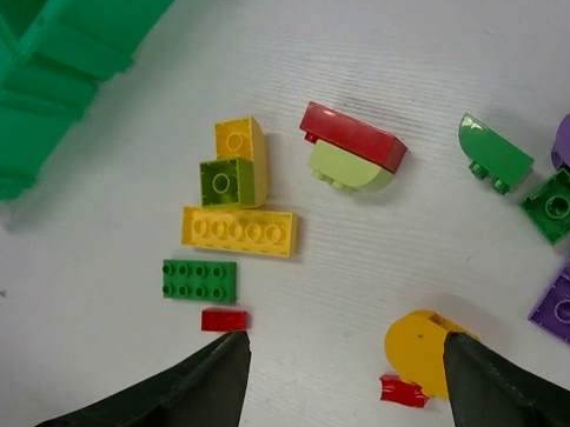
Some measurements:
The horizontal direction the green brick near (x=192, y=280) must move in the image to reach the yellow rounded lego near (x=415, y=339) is right.
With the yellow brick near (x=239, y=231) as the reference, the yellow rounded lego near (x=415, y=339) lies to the right in the picture.
